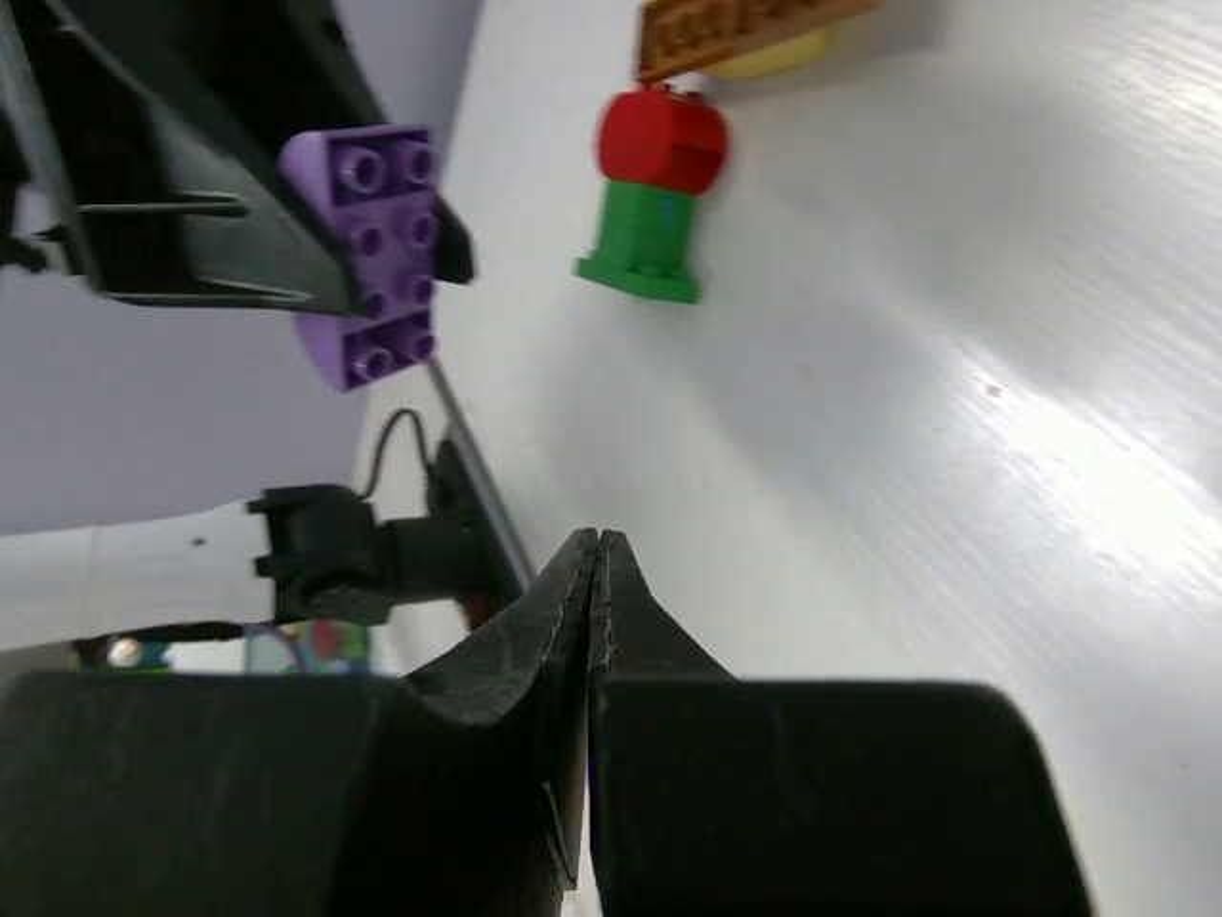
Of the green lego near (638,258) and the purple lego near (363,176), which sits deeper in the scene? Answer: Farther: the green lego
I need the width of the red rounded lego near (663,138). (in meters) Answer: That'd be about 0.038 meters.
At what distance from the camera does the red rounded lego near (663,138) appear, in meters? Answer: I'd estimate 0.313 meters.
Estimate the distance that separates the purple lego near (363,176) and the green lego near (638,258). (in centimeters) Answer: They're about 18.6 centimeters apart.
